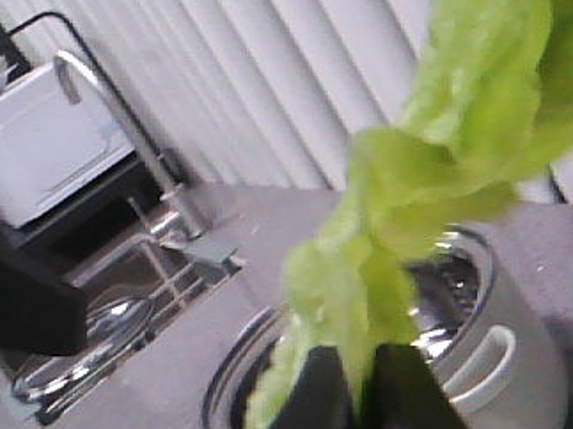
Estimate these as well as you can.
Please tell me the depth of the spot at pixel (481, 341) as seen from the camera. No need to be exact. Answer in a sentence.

The distance between the lens and the spot at pixel (481, 341) is 54 cm.

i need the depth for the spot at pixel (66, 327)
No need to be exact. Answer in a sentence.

The spot at pixel (66, 327) is at a depth of 28 cm.

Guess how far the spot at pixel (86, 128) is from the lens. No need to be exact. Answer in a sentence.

The photo places the spot at pixel (86, 128) at a depth of 185 cm.

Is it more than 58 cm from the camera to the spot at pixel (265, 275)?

yes

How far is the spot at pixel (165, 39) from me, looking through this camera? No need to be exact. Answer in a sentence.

The camera is separated from the spot at pixel (165, 39) by 150 cm.

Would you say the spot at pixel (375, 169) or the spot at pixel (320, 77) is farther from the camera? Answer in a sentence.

Comparing the spot at pixel (375, 169) with the spot at pixel (320, 77), the object at greater depth is the spot at pixel (320, 77).

